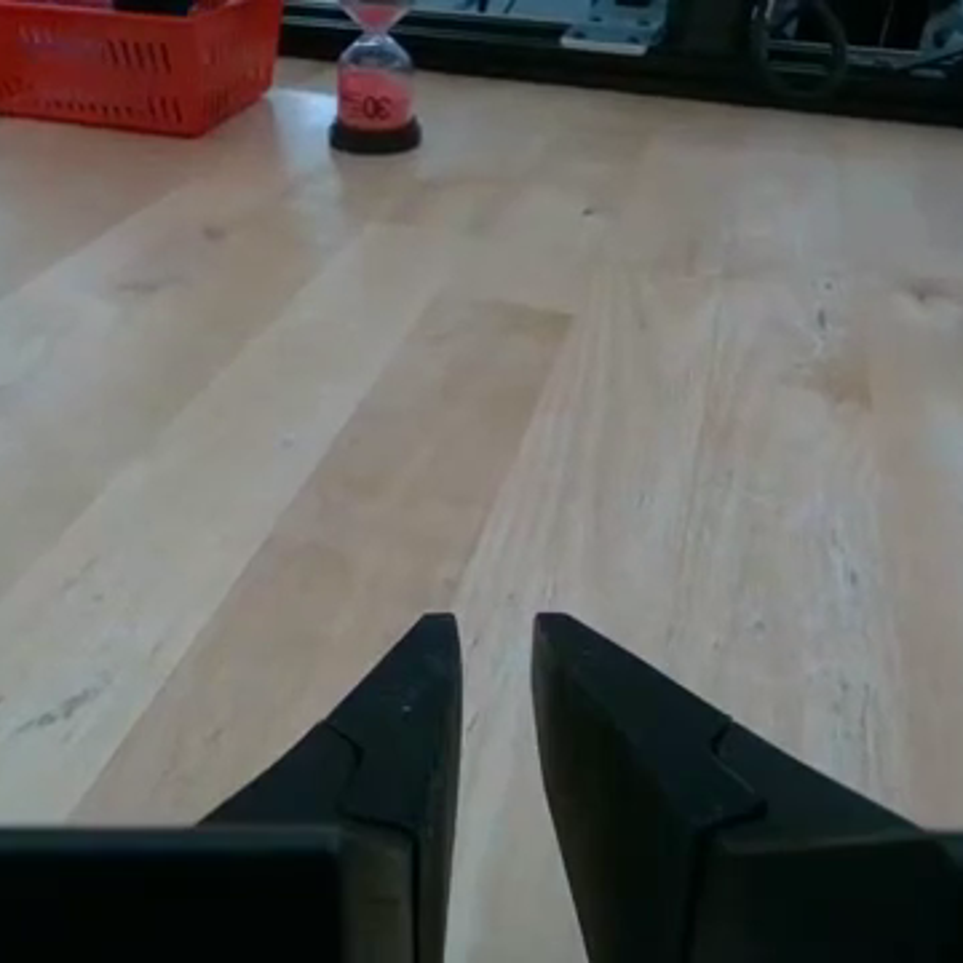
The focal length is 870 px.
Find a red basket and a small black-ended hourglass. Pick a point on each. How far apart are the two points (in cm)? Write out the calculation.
Red basket: at (137, 70), depth ≈ 41.5 cm
Small black-ended hourglass: at (375, 129), depth ≈ 41.1 cm
Difference across the image ≈ 11.9 cm
Depth difference = 41.5 − 41.1 = 0.4 cm
Straight-line distance = √(difference across the image² + depth difference²) = √(11.9² + 0.4²) = 11.9 cm
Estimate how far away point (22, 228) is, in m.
0.343
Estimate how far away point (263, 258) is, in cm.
32.3
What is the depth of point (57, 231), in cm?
34.1
